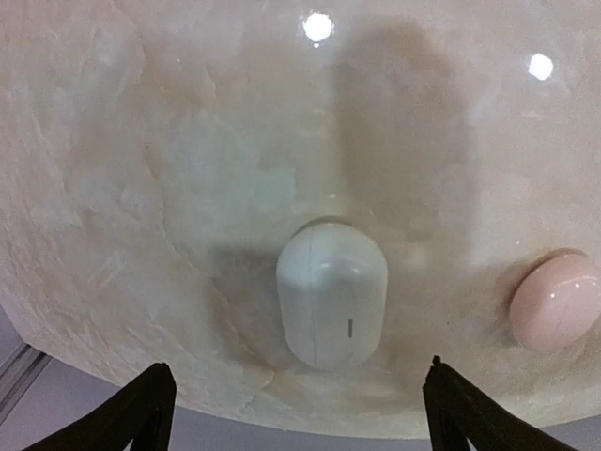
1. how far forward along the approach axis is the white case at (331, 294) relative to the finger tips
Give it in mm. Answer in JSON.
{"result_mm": 27}
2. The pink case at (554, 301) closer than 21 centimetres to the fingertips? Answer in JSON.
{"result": true}
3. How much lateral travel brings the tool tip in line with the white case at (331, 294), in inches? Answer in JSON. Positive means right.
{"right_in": 0.4}
